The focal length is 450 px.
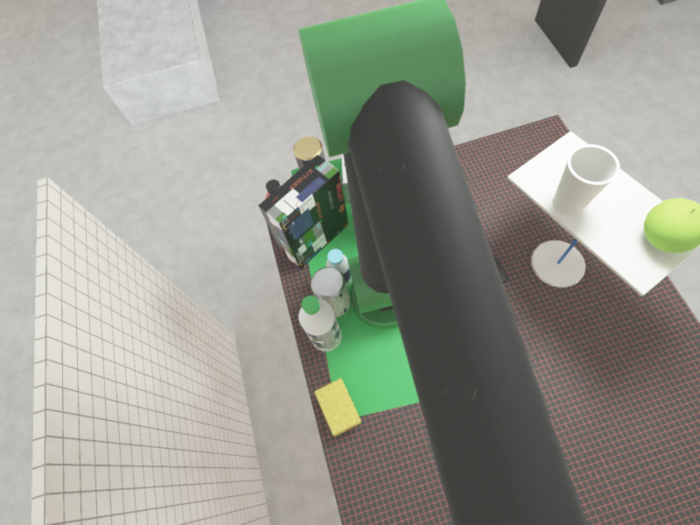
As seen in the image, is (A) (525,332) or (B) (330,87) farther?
(A) (525,332)

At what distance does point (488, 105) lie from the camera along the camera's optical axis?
223.3 centimetres

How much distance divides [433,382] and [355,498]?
0.61m

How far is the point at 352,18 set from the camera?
1.182 ft

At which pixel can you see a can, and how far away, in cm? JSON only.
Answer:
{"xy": [332, 289], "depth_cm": 84.5}

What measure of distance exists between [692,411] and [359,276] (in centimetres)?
65.5

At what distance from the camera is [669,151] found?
202.7 cm

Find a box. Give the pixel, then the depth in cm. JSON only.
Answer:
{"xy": [306, 211], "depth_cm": 86.0}

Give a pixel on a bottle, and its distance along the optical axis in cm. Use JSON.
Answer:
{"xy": [319, 324], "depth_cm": 78.1}

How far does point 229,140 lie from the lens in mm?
2284

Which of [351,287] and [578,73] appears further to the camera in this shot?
[578,73]

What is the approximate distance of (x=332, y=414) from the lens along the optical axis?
0.83 metres

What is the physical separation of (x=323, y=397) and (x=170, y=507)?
40.9 cm

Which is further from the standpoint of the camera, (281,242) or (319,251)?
(319,251)

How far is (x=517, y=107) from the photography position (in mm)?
2212

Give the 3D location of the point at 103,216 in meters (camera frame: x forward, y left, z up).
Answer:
(2.151, 1.187, 0.221)

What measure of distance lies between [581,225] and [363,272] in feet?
1.20

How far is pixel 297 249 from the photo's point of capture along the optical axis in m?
0.93

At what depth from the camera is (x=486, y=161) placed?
3.552 feet

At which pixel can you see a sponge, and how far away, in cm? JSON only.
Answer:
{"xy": [338, 407], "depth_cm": 83.7}

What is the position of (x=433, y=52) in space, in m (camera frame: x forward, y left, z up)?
(0.340, -0.064, 0.160)
